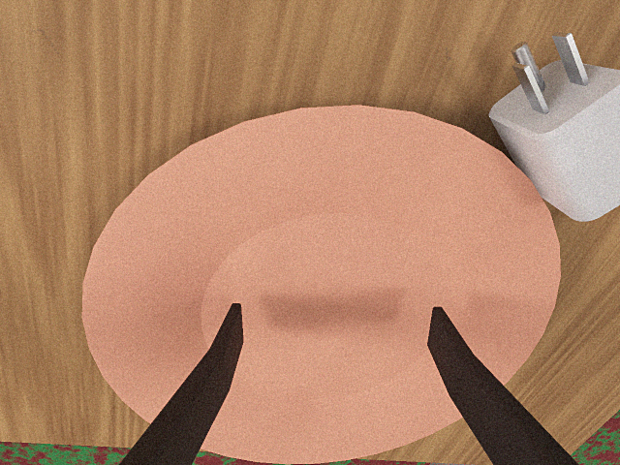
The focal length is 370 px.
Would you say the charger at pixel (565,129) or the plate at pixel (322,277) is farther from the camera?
the plate
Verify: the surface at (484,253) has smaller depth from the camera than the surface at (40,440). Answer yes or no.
yes
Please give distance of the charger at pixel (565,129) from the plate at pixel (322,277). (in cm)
10.5 centimetres
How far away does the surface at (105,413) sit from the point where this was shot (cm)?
21.0 centimetres
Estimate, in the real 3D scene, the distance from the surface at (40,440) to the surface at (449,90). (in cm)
28.3 centimetres
